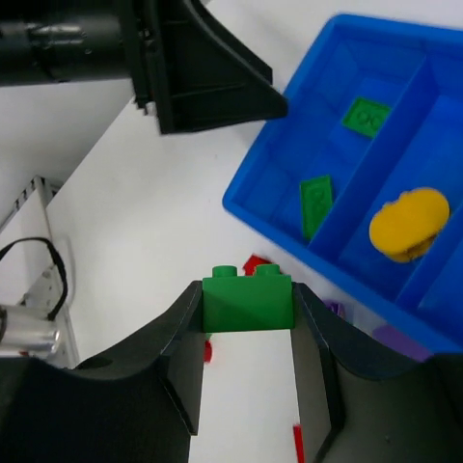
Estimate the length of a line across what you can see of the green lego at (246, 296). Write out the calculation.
True size ~ 1.8 cm
Endpoints: (246, 277), (248, 330)
Apparent size = sqrt((248 - 246)**2 + (330 - 277)**2) = 53 px
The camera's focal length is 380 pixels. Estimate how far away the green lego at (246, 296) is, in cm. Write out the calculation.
Depth = focal length * true size / apparent size = 380 * 1.8 / 53 = 12.9 cm
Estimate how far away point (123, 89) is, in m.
0.725
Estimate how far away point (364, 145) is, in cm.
37.1
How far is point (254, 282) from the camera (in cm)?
13.2
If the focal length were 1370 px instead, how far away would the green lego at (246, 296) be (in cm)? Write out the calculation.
Depth = focal length * true size / apparent size = 1370 * 1.8 / 53 = 46.5 cm
